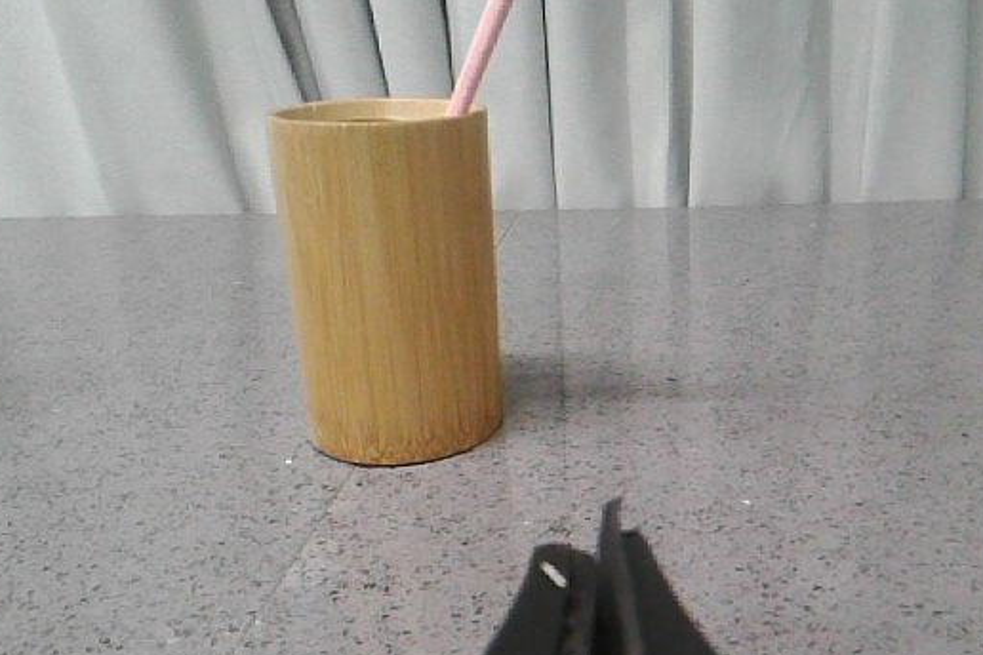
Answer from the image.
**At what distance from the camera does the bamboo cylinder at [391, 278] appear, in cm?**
It's about 33.7 cm away.

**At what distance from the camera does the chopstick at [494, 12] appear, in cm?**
It's about 32.1 cm away.

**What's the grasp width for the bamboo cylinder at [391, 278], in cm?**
7.6 cm wide.

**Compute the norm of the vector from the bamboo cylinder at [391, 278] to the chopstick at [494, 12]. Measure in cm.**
Roughly 9.9 cm in a straight line.

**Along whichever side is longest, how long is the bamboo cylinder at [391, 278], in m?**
I'd put the bamboo cylinder at [391, 278] at 0.149 m.

